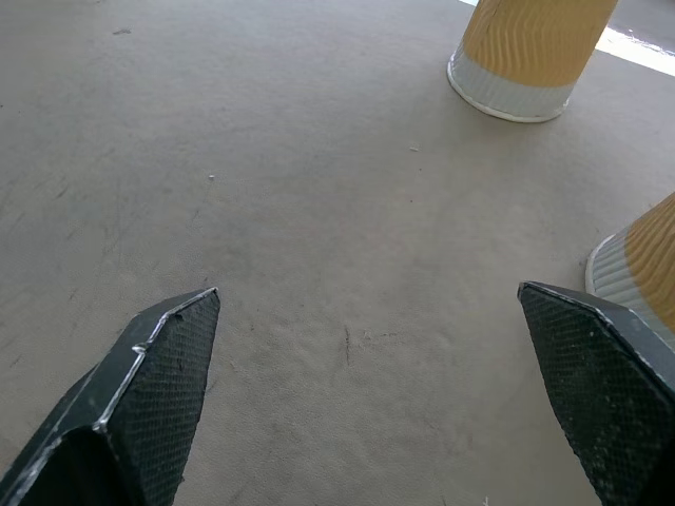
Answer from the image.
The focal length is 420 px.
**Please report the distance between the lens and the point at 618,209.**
17.9cm

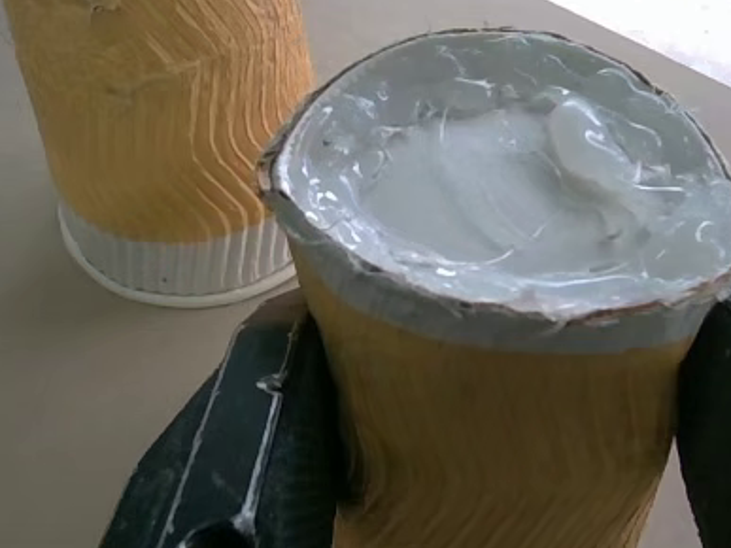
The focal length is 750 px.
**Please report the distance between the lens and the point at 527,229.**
7.7cm

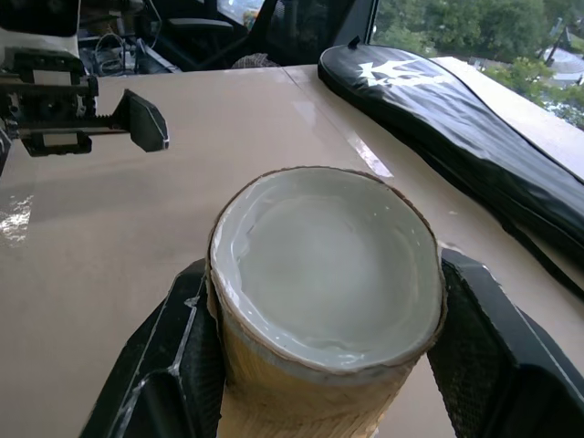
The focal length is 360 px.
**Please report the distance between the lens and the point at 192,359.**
6.1cm

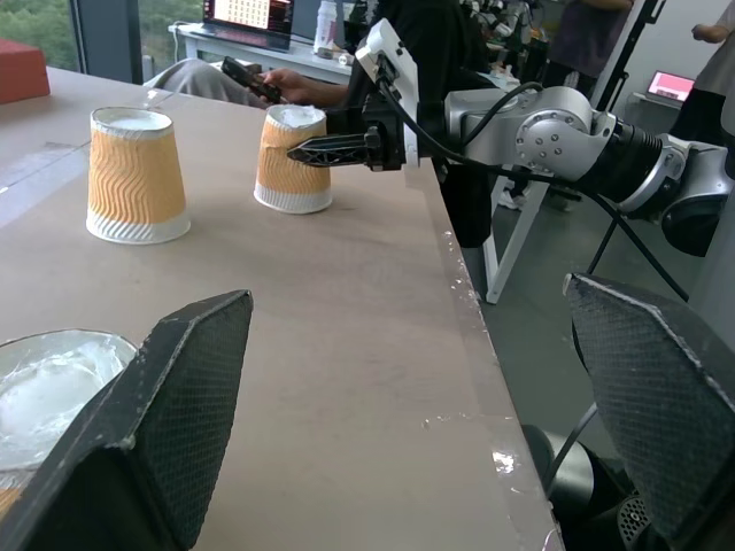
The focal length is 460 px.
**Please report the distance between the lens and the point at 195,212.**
39.5cm

